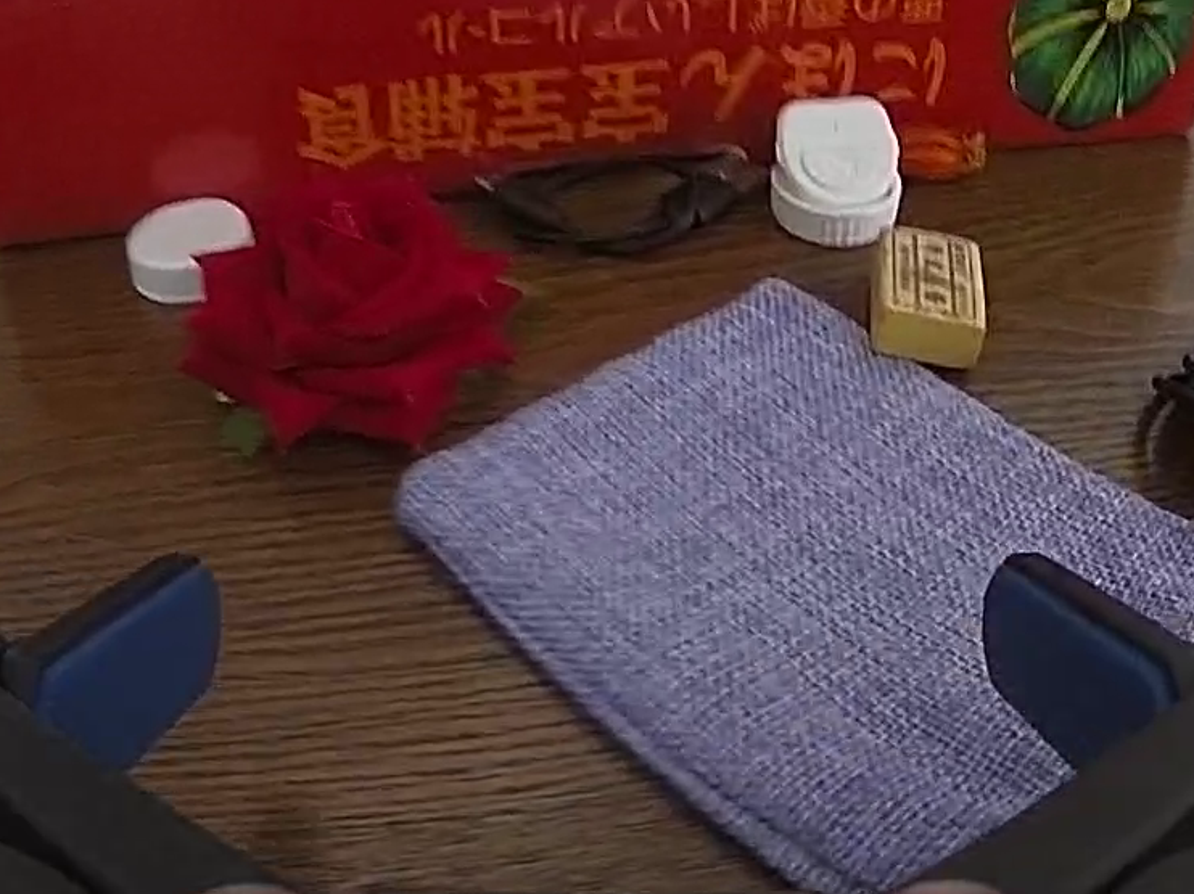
Prompt: Which object has the smaller footprint in reality, the red fabric rose at pixel (358, 306) or the white cap at pixel (832, 147)?
Response: The white cap

Prompt: To reach the red fabric rose at pixel (358, 306), which way would the white cap at pixel (832, 147) need to slide across the image, right or left?
Response: Left

Prompt: Which way does the white cap at pixel (832, 147) have to go in the picture to reach the red fabric rose at pixel (358, 306)? Up or down?
Response: Down

